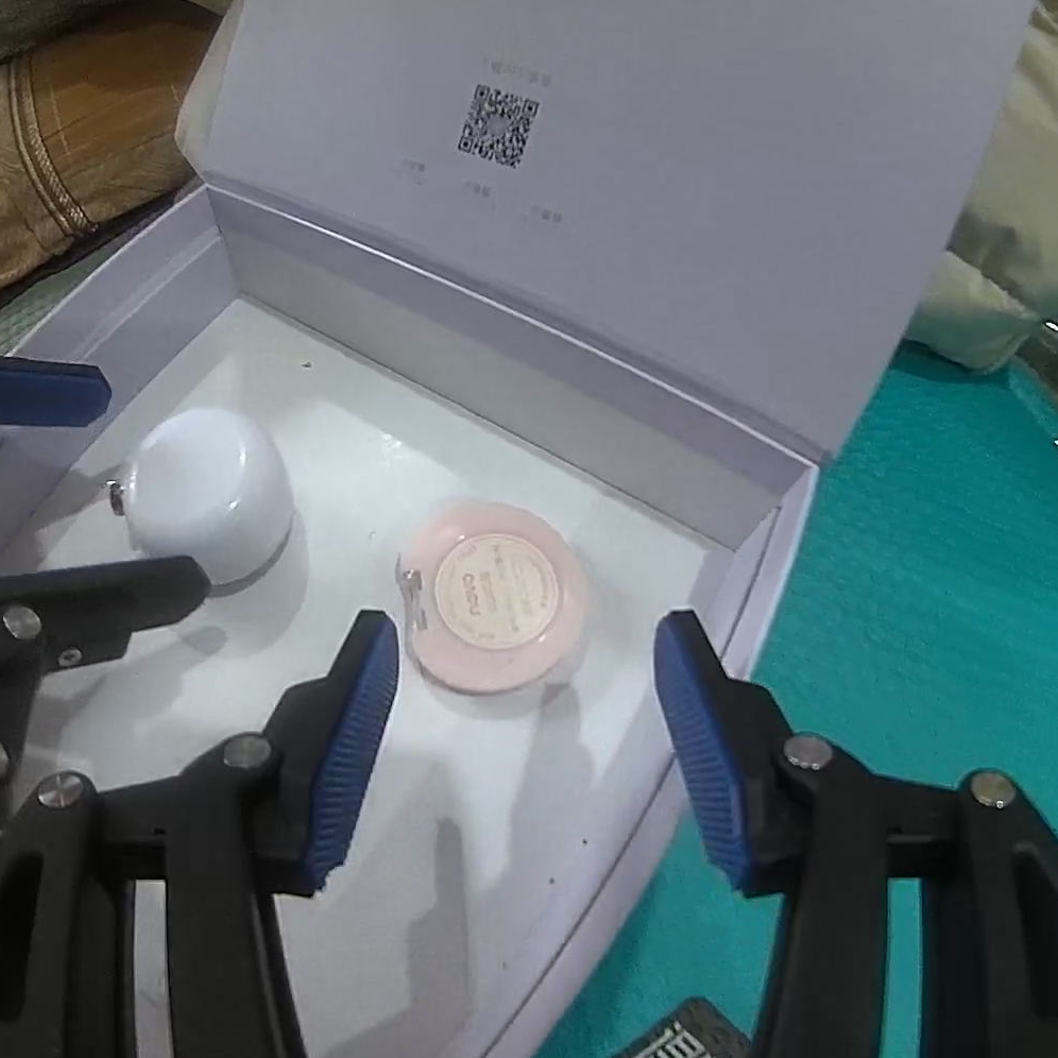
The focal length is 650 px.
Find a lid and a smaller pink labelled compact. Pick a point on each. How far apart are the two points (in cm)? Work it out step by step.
Lid: at (645, 38), depth ≈ 12.7 cm
Smaller pink labelled compact: at (491, 584), depth ≈ 17.2 cm
Offset across the image ≈ 13.5 cm
Depth offset = 17.2 - 12.7 = 4.5 cm
Total distance = √(offset across the image² + depth offset²) = √(13.5² + 4.5²) = 14.2 cm
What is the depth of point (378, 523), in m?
0.190
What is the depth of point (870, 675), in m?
0.174
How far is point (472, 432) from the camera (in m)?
0.208
